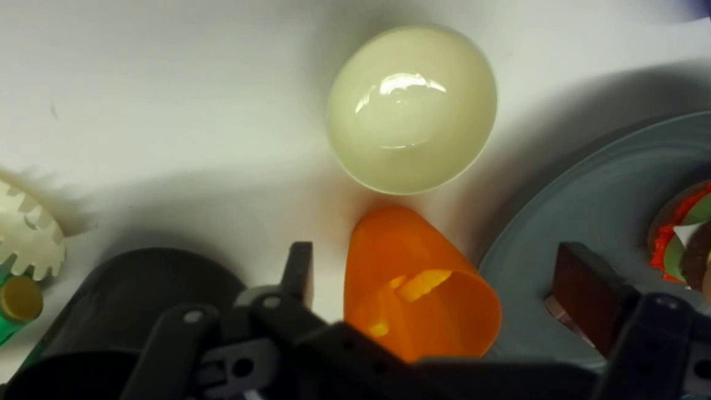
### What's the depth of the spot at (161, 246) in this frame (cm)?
27 cm

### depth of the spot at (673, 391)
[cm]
8 cm

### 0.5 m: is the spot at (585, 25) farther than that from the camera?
no

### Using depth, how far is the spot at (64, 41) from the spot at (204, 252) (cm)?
13 cm

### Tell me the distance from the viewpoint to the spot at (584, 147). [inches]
11 in

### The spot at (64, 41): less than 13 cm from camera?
no

